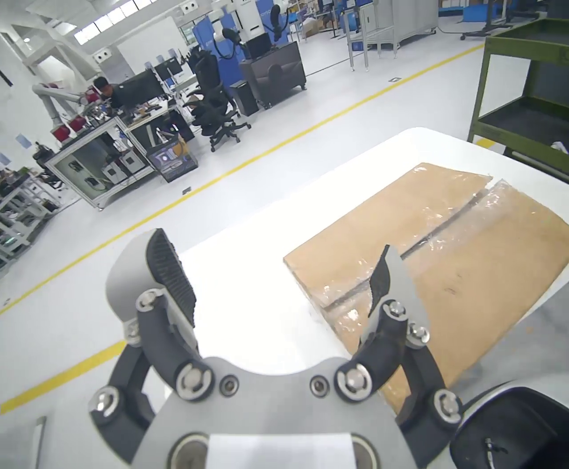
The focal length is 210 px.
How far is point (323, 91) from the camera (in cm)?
313.3
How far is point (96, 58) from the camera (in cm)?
430.0
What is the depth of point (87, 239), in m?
2.60
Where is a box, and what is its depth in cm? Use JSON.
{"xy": [492, 249], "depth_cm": 24.3}
